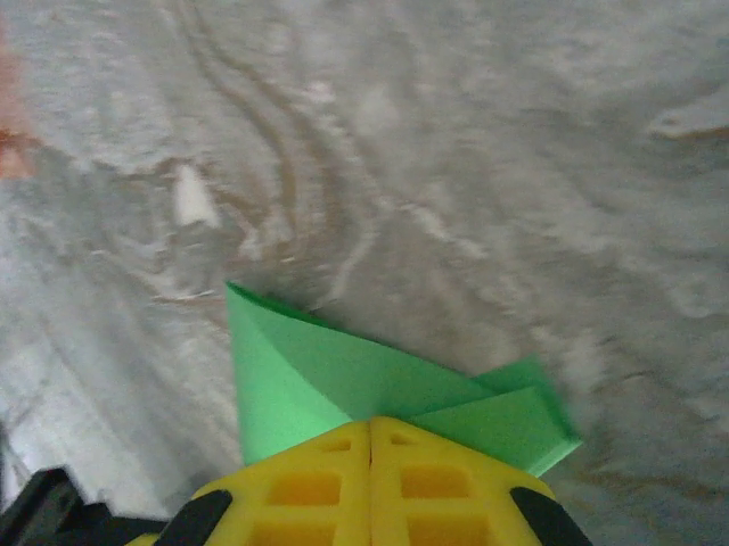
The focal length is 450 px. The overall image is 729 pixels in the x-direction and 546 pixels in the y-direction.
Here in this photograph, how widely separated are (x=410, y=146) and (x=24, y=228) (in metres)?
0.265

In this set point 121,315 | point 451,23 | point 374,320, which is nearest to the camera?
point 451,23

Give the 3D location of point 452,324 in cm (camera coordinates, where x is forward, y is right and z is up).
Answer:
(7.8, 1.5, -0.9)

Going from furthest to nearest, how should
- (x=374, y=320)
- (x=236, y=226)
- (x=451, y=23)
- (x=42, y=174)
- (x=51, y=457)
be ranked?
(x=51, y=457), (x=42, y=174), (x=236, y=226), (x=374, y=320), (x=451, y=23)

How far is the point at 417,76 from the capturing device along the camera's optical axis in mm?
71

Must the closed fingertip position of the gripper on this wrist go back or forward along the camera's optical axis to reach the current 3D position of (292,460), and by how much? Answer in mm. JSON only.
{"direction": "back", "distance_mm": 20}

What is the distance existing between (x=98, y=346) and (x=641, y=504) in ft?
0.744

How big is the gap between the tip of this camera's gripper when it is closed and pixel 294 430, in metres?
0.031

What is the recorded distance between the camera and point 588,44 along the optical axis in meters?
0.055

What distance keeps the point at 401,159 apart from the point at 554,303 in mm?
34

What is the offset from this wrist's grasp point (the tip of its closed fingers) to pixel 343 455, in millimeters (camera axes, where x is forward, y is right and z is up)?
(-19, -5, 5)

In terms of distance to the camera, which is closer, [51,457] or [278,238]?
[278,238]

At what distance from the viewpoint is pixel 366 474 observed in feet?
0.224

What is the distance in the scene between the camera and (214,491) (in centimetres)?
6.4

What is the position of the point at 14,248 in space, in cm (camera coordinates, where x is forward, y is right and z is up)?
(27.7, -22.1, 1.6)

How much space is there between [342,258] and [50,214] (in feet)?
0.626

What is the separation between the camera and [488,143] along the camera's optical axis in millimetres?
66

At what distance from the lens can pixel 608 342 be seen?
0.204ft

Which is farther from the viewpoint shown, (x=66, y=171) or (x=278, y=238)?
(x=66, y=171)

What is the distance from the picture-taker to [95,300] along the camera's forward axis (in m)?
0.201

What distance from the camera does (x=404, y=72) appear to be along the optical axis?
72 millimetres

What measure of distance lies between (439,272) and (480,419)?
0.085ft

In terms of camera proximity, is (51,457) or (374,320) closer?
(374,320)

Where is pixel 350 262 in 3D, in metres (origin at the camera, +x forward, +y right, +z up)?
(0.091, -0.003, 0.002)

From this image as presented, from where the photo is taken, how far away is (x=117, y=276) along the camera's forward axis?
0.575 ft

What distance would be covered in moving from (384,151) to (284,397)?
70 mm

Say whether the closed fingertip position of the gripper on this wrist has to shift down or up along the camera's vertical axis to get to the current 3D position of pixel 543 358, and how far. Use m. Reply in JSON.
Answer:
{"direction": "up", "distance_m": 0.022}
